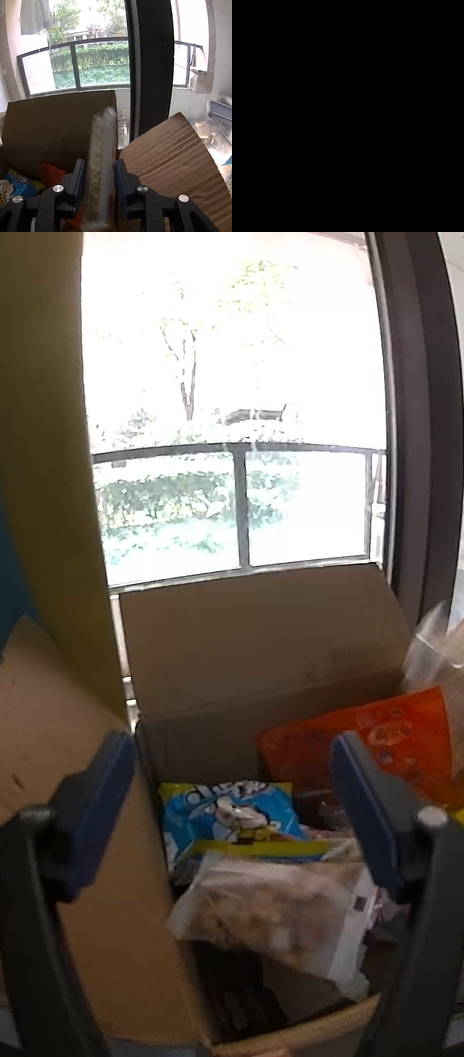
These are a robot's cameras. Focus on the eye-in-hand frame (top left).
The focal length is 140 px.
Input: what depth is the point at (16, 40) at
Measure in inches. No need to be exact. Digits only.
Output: 48
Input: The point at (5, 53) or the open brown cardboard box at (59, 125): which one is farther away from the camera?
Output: point at (5, 53)
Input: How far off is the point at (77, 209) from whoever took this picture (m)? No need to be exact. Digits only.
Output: 0.07
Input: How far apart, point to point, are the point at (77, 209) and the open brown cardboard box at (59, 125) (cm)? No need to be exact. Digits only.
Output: 20
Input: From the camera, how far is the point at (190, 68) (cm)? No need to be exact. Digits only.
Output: 166
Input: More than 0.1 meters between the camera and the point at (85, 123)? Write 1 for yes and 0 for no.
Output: 1
